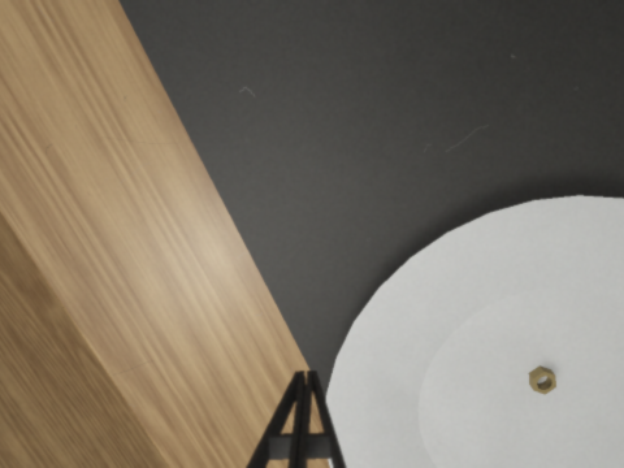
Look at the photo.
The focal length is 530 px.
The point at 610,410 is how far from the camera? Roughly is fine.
around 30 centimeters
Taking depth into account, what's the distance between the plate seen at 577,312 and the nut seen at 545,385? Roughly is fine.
around 5 centimeters
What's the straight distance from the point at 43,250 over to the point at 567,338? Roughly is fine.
around 28 centimeters
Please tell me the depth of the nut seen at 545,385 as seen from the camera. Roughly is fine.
around 29 centimeters
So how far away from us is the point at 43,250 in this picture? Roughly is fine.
around 29 centimeters
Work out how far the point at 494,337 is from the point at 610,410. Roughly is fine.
around 9 centimeters
